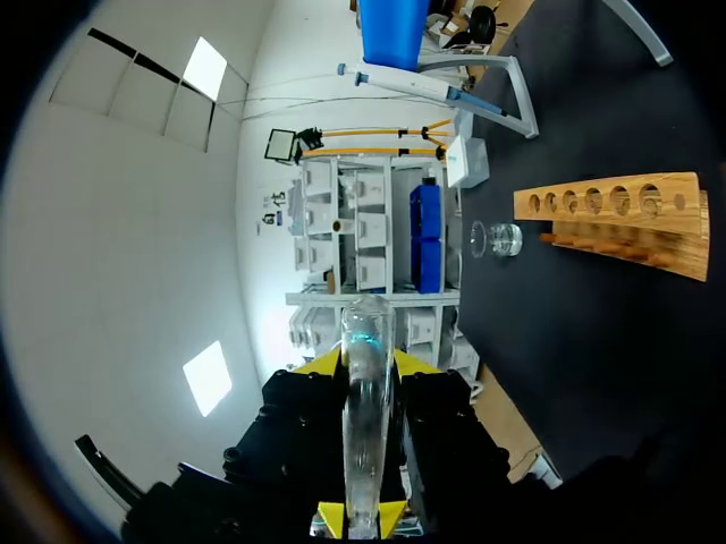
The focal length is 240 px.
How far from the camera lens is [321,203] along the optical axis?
1.882 meters

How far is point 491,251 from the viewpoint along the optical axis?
14.68 inches

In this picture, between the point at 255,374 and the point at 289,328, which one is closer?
the point at 289,328

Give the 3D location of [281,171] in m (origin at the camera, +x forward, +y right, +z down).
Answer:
(2.306, -0.913, -0.991)

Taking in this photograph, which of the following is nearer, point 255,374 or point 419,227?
point 419,227

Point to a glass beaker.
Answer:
(496, 239)

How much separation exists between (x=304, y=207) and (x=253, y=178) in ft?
3.330

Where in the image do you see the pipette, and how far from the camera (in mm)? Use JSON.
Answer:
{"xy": [414, 85], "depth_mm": 234}

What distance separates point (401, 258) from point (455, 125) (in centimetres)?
185.8

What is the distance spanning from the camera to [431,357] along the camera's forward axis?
1.964 metres

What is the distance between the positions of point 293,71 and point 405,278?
2808 mm

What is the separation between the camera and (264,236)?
242.2 cm

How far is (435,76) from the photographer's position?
1988 millimetres

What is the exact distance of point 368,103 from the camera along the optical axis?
2138 mm

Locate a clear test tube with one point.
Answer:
(363, 419)

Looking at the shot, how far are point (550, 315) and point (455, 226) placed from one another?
1924 millimetres

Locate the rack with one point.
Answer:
[613, 215]

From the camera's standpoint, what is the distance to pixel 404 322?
2.335 m

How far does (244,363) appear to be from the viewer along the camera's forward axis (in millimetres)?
2476

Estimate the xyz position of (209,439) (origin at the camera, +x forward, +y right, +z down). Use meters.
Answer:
(1.504, -1.582, 1.745)

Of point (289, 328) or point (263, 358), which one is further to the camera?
point (263, 358)
